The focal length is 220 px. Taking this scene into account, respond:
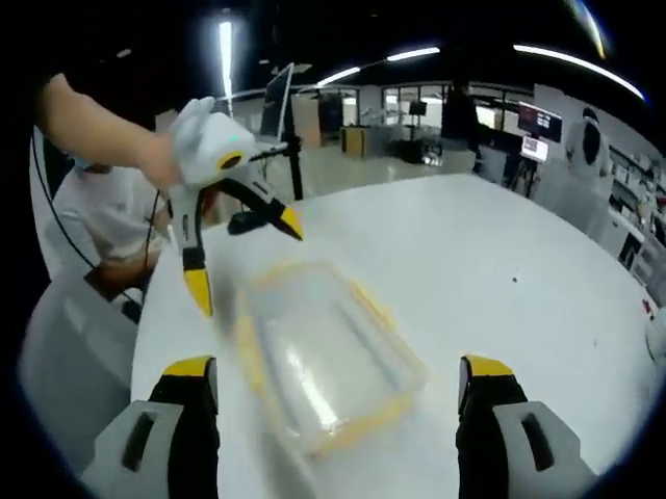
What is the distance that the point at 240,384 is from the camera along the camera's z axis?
0.617 ft

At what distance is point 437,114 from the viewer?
3558 millimetres

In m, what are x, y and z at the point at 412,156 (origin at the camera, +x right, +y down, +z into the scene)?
(1.488, -1.936, 3.804)

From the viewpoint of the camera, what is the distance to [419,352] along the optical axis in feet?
0.69

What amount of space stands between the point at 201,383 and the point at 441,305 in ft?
0.91

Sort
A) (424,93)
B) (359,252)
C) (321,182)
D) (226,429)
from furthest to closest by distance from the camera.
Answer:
(424,93)
(321,182)
(359,252)
(226,429)

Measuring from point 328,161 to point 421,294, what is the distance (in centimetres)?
414.2

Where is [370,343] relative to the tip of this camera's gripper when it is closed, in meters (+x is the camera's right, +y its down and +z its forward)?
(0.027, 0.042, 0.101)

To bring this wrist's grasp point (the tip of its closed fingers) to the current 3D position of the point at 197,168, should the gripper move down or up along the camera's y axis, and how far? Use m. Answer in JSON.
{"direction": "up", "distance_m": 0.134}

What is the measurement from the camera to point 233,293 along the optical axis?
302mm

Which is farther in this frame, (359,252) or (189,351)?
(359,252)

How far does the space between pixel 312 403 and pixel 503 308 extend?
0.28m

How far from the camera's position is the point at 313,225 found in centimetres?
46.5

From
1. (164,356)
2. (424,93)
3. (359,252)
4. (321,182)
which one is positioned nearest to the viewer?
(164,356)

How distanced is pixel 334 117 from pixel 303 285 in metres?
5.22

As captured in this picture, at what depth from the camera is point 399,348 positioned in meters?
0.22

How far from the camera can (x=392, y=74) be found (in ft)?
11.79

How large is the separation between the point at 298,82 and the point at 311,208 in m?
5.21

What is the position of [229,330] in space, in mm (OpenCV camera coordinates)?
(-136, 95, 247)

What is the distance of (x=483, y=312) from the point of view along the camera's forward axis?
0.797ft

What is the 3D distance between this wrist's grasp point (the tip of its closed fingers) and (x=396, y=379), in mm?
104

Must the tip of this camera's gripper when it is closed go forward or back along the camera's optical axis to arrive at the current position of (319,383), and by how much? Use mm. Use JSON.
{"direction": "forward", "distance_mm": 65}

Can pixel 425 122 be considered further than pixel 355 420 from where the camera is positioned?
Yes

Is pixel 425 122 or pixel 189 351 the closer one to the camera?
pixel 189 351

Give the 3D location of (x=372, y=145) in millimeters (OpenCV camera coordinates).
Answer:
(709, -2190, 3928)

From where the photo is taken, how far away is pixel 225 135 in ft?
0.52

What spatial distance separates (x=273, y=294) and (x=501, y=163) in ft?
13.48
